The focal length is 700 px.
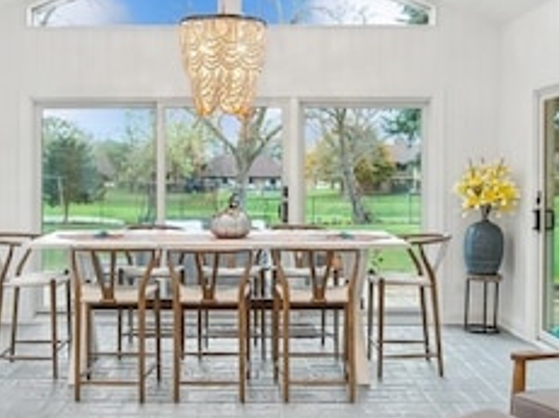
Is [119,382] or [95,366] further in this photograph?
[95,366]

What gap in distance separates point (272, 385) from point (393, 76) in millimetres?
2937

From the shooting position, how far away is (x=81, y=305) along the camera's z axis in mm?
4135

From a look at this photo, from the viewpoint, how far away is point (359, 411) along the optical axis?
3.99m

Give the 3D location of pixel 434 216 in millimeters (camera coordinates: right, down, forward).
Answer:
(1304, 51, 6116)

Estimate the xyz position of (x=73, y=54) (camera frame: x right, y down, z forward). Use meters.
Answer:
(-1.79, -1.34, 5.89)

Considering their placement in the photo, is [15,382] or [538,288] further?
[538,288]

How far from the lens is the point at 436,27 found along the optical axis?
604 cm

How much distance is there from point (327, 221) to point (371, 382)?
193cm

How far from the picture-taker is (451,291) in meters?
6.14

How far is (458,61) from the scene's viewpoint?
6047 mm

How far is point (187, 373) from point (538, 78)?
11.0 feet

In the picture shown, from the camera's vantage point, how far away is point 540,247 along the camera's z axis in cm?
548

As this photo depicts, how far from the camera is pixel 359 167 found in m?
6.17

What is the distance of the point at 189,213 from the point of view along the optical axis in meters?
6.15

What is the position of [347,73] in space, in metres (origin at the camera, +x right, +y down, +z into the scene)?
(0.57, -1.18, 6.05)

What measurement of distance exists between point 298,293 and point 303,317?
1373 millimetres

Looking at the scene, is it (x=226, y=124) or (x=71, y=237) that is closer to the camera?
(x=71, y=237)

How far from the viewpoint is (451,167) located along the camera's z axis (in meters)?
6.06

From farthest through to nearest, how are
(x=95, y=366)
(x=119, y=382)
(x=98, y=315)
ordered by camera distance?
(x=98, y=315), (x=95, y=366), (x=119, y=382)

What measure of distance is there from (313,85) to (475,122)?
1409mm

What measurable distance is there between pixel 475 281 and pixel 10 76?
4315 mm

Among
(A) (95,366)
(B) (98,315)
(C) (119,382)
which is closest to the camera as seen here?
(C) (119,382)
